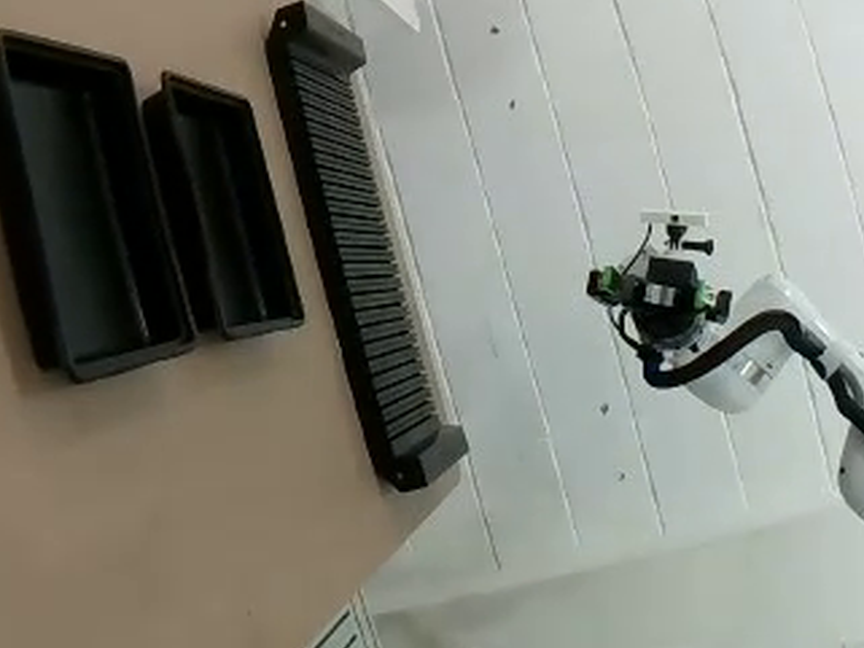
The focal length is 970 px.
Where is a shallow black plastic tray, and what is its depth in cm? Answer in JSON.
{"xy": [63, 138], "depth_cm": 50.8}
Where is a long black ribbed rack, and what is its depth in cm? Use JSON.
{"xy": [316, 52], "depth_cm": 90.8}
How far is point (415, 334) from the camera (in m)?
1.056
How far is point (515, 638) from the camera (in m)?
2.139
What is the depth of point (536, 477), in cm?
212.2
